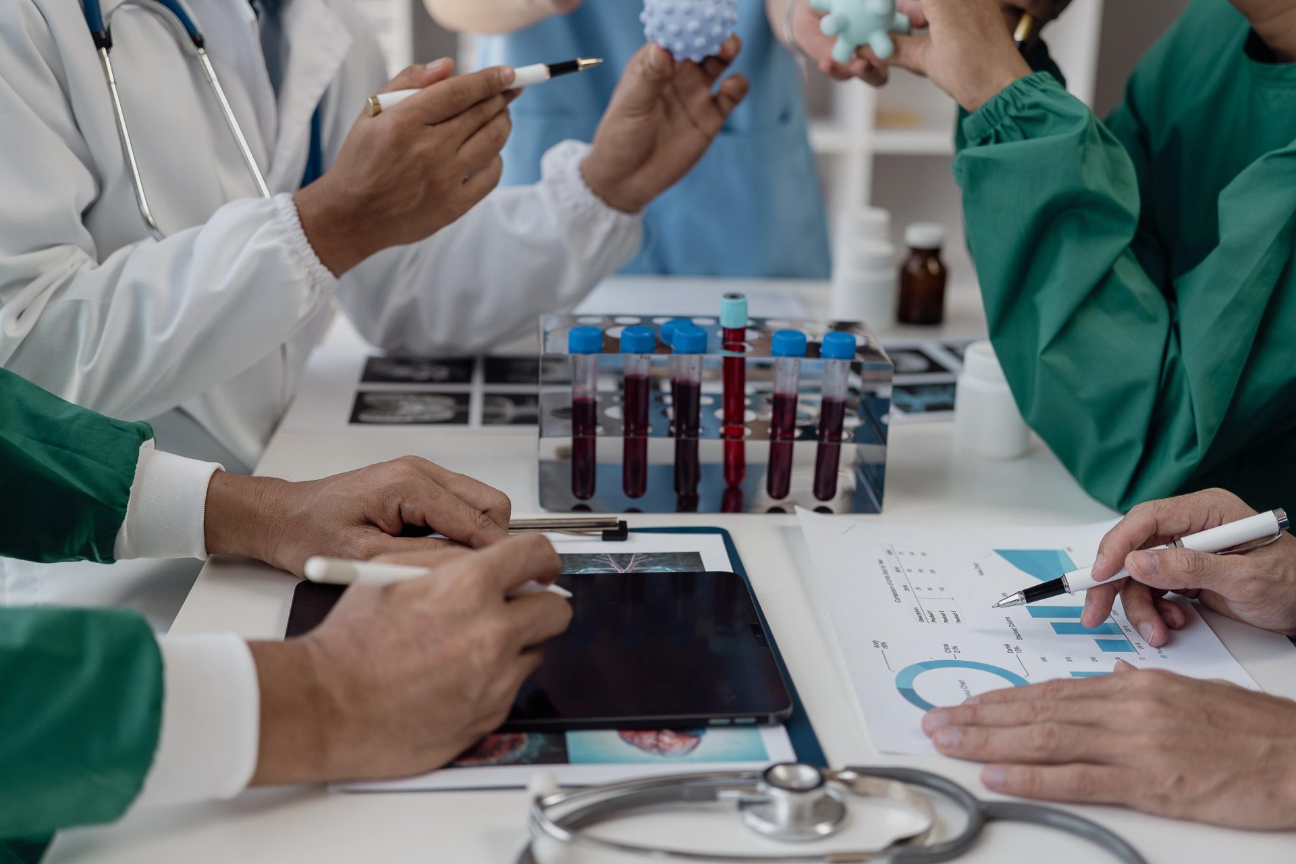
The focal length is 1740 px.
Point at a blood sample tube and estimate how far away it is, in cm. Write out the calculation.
Position in the image: (734, 386)
Opposite edges: (734, 294), (735, 484)
Apparent span = √((735 − 734)² + (484 − 294)²) = 190 px
Actual span ≈ 11.0 cm
Depth = focal length × actual span ÷ apparent span = 1740 × 11.0 ÷ 190 = 100.7 cm
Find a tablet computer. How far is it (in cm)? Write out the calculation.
Position in the image: (638, 657)
Opposite edges: (288, 630), (777, 665)
Apparent span = √((777 − 288)² + (665 − 630)²) = 490 px
Actual span ≈ 22.6 cm
Depth = focal length × actual span ÷ apparent span = 1740 × 22.6 ÷ 490 = 80.3 cm
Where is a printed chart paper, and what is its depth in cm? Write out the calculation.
Position in the image: (958, 631)
Opposite edges: (822, 604), (1253, 682)
Apparent span = √((1253 − 822)² + (682 − 604)²) = 438 px
Actual span ≈ 21.6 cm
Depth = focal length × actual span ÷ apparent span = 1740 × 21.6 ÷ 438 = 85.8 cm
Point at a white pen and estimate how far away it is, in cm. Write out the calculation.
Position in the image: (1190, 542)
Opposite edges: (990, 607), (1286, 518)
Apparent span = √((1286 − 990)² + (607 − 518)²) = 309 px
Actual span ≈ 14.9 cm
Depth = focal length × actual span ÷ apparent span = 1740 × 14.9 ÷ 309 = 83.9 cm
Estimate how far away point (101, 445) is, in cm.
89.9
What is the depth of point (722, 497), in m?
1.02
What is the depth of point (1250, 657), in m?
0.84
